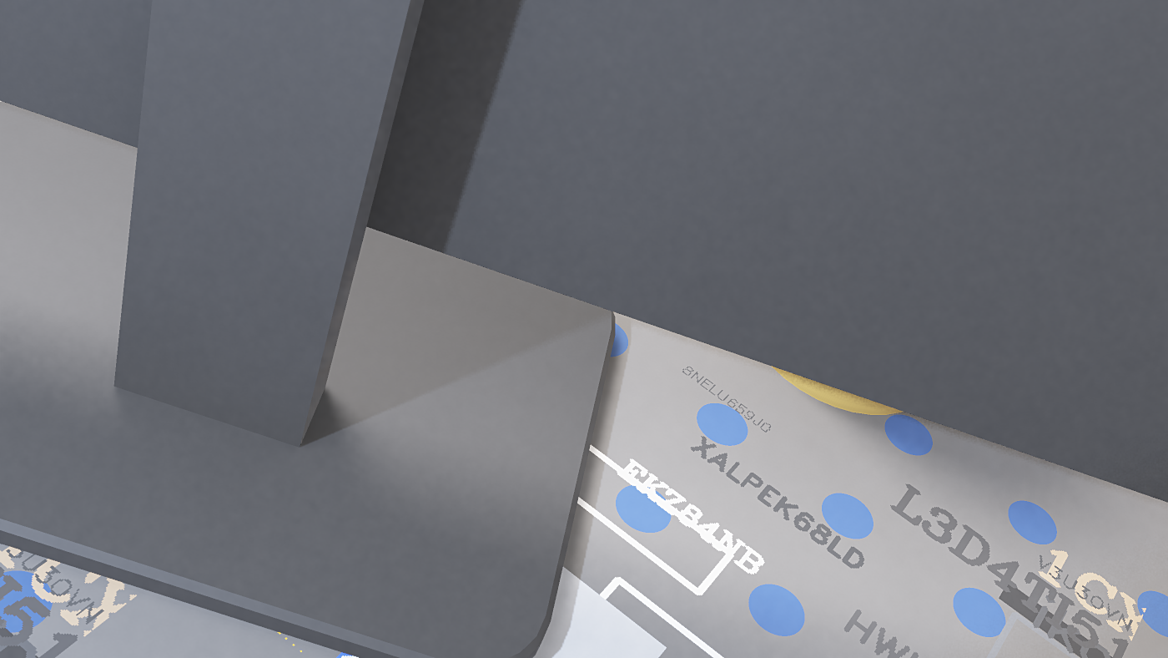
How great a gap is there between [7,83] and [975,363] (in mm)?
265

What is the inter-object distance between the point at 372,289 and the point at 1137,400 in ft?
0.763

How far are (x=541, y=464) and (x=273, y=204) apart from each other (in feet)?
0.414

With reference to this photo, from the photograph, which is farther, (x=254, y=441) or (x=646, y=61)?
(x=254, y=441)

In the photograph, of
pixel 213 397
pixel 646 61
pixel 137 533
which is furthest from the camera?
pixel 213 397

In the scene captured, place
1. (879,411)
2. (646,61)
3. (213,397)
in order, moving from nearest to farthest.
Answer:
(646,61) → (213,397) → (879,411)

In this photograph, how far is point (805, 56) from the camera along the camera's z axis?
330 mm

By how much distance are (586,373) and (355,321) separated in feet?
0.248

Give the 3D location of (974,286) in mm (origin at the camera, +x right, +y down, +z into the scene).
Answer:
(100, -11, 367)

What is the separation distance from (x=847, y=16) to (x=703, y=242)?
0.075m

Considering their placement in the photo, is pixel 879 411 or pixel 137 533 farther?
pixel 879 411

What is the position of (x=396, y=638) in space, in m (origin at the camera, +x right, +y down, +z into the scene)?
(-0.049, 0.082, 0.380)

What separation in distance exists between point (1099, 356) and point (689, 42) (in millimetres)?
139

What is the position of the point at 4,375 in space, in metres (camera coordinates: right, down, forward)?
(-0.161, 0.013, 0.401)

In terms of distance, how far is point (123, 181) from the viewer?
465 millimetres

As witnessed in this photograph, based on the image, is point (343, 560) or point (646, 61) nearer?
point (646, 61)

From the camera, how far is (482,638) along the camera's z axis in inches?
15.28

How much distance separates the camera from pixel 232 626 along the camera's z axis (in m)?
0.380

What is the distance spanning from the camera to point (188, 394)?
15.99 inches

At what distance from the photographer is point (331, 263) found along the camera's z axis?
1.190ft

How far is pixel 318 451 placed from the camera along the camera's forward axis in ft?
1.360

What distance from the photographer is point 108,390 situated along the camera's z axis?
40.8 cm

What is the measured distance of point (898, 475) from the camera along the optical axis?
492 millimetres
